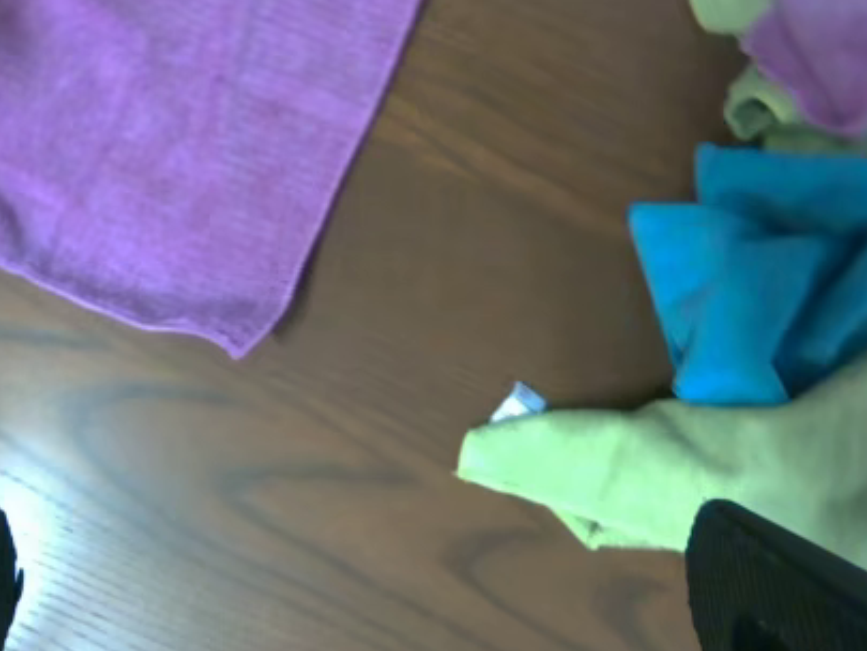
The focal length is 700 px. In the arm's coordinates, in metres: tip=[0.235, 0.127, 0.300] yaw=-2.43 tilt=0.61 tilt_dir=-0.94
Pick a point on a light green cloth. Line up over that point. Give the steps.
Light green cloth: pixel (848, 463)
Where the gripper would land: (310, 459)
Error right in the image ≈ 0.289 m
Error up in the image ≈ 0.001 m
Image right, in the arm's axes = (cos(yaw), sin(yaw)) = (cos(-2.43), sin(-2.43)) = (-0.757, -0.653)
Image up, in the arm's axes = (-sin(yaw), cos(yaw)) = (0.653, -0.757)
Move = error right × image right + error up × image up = 0.289 × (-0.757, -0.653) + 0.001 × (0.653, -0.757) = (-0.218, -0.189) m
Target = tip + move = (0.235, 0.127) + (-0.218, -0.189) = (0.017, -0.062) m
Distance to move = √((-0.218)² + (-0.189)²) = 0.289 m
Lined up before the move (within 0.02 m)? 0.289 ≥ 0.02, so no
